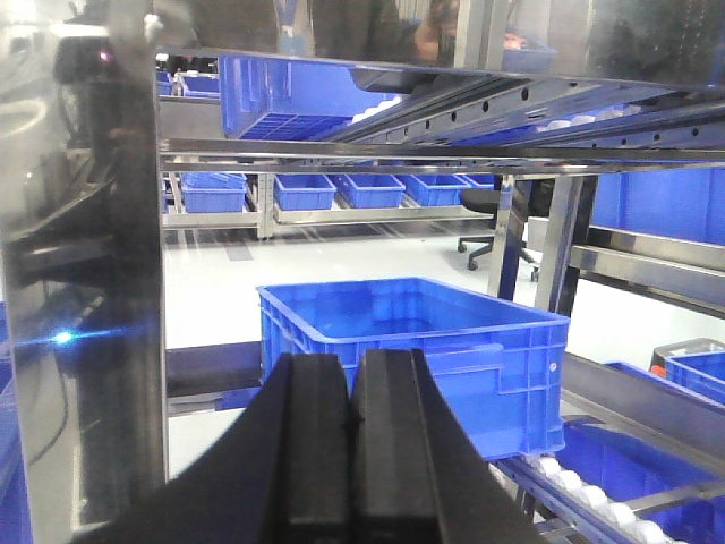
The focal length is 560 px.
1. Pick the nearer of the surface at [547, 52] and the surface at [315, 481].
the surface at [315, 481]
2. What distance is the surface at [82, 264] from the camera at?
143 mm
3. Tell me how far it is between the surface at [255, 35] and the surface at [342, 24].
52 mm
4. Verify: the surface at [342, 24] has smaller depth from the camera than the surface at [560, 495]. Reply YES or NO.
YES
5. Pick the farther one: the surface at [510, 48] or the surface at [255, 35].
the surface at [510, 48]
6. Distance from the surface at [82, 264] to the surface at [560, 495]?
669 mm
